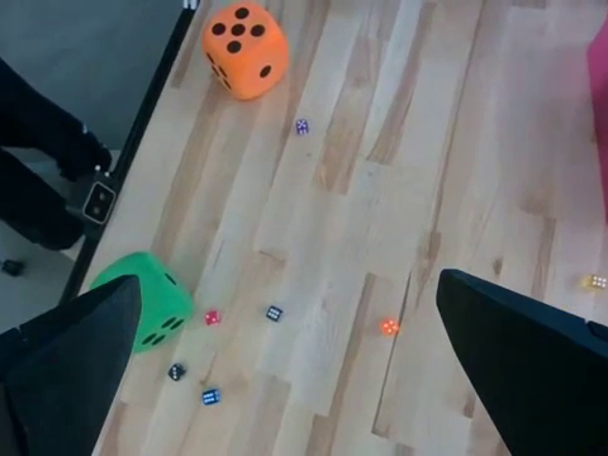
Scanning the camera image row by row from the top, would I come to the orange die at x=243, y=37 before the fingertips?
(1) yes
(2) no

(1)

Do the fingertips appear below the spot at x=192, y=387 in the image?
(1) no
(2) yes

(1)

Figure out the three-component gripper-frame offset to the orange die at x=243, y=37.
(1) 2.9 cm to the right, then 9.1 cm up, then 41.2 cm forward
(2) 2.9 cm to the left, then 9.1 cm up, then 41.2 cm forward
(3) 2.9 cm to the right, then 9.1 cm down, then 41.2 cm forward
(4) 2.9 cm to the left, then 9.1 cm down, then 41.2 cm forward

(2)

